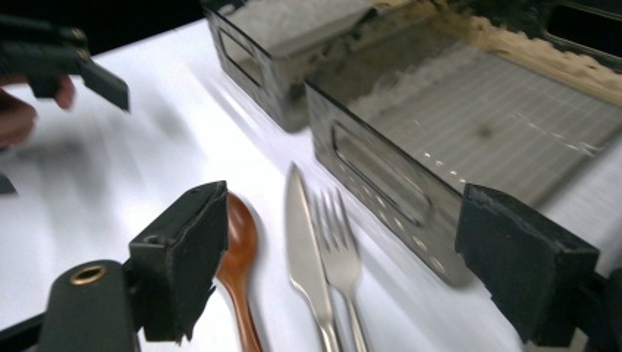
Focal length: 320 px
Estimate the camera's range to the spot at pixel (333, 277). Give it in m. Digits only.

0.197

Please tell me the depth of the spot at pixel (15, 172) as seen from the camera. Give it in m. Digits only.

0.294

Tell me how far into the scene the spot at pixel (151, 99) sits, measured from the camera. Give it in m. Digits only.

0.350

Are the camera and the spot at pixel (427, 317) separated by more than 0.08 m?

Yes.

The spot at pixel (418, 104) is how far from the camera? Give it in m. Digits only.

0.301

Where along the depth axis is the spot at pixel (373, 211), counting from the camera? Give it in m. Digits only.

0.223

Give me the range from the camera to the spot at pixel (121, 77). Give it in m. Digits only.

0.387

